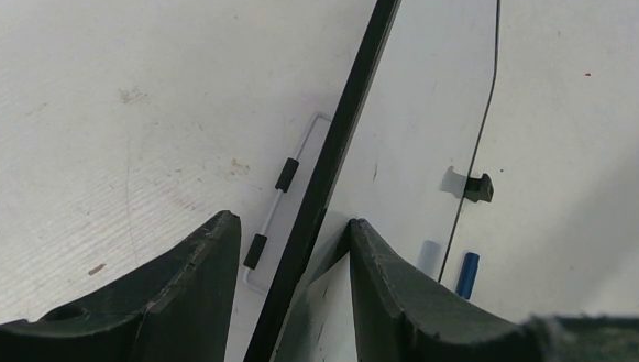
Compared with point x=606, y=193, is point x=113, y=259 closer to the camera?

yes

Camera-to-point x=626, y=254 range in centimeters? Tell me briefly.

It's about 48.7 centimetres away.

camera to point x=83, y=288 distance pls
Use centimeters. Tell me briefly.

About 32.9 centimetres from the camera.

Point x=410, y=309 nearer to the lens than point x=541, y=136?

yes

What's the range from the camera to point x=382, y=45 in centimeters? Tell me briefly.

The depth is 14.3 centimetres.

